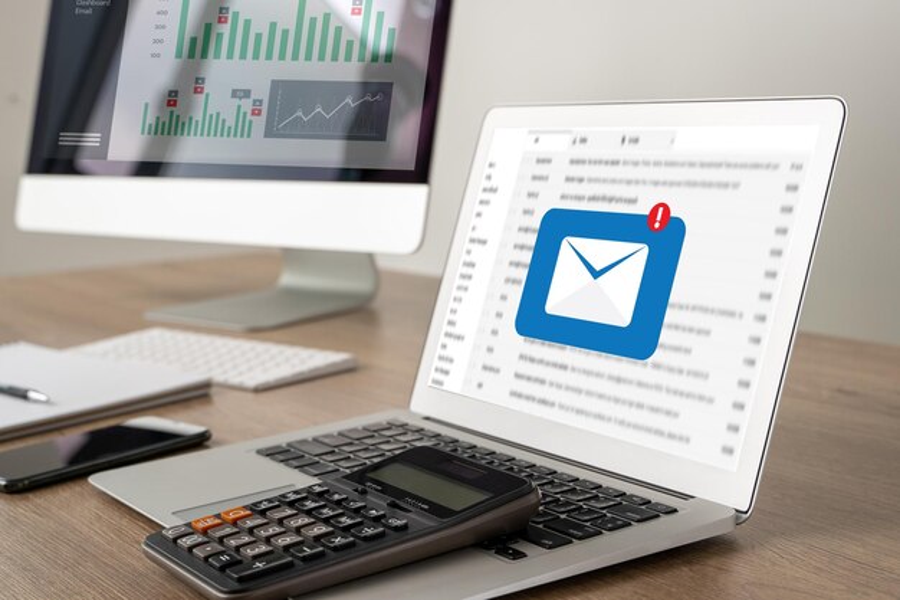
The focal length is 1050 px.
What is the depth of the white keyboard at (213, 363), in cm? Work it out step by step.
Opposite edges: (71, 348), (357, 364)
Physical span ≈ 27.8 cm
Span in pixels = √((357 - 71)² + (364 - 348)²) = 286 px
Distance from the camera = focal length · physical span / span in pixels = 1050 · 27.8 / 286 = 102.1 cm
